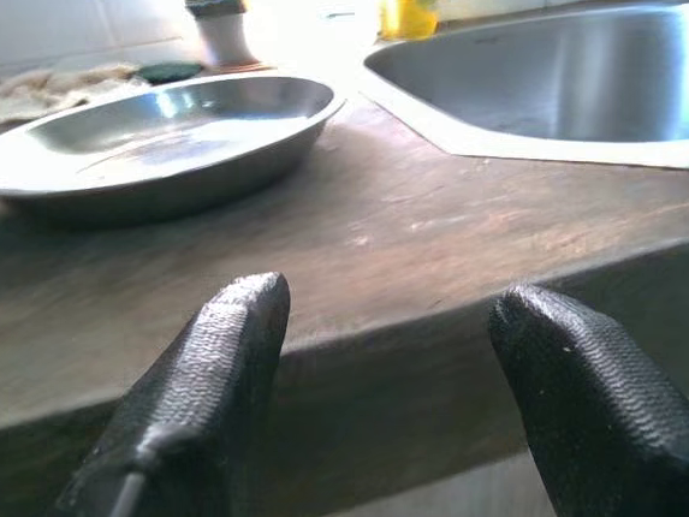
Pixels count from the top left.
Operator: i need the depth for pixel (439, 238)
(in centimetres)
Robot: Around 16.7 cm.
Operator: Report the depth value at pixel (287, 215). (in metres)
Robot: About 0.206 m.
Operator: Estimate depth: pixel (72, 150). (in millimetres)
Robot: Estimated at 292 mm.
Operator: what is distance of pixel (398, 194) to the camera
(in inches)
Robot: Close to 8.1 in.
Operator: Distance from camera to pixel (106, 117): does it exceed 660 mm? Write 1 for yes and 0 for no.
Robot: 0
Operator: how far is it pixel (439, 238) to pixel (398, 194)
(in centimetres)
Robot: Estimated: 4.6 cm.
